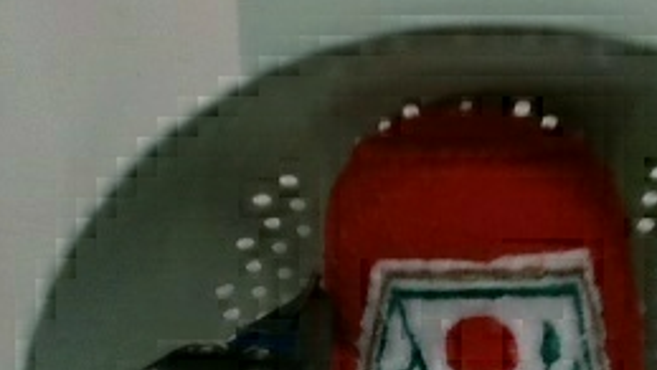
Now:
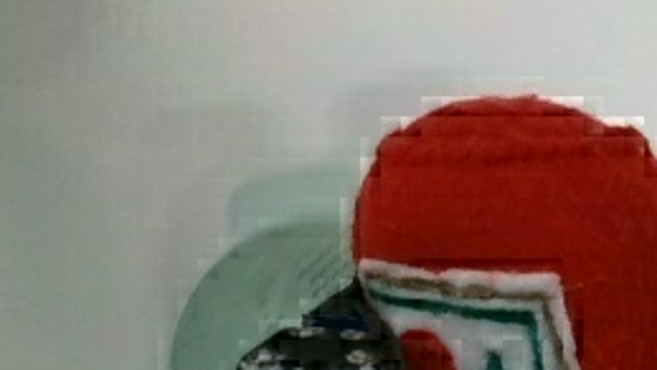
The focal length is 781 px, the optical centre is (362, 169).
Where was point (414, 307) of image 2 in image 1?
moved
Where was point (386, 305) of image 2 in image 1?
on the gripper
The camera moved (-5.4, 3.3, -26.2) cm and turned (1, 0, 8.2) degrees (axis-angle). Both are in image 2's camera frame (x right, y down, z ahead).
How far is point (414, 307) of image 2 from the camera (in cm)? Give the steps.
Same point in image 1: it moved, so can't triangulate
Depth by eye ≈ 15.0 cm
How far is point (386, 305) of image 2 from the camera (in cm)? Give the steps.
Same point in image 1: it moves with the camera, so can't triangulate
Depth by eye ≈ 15.1 cm
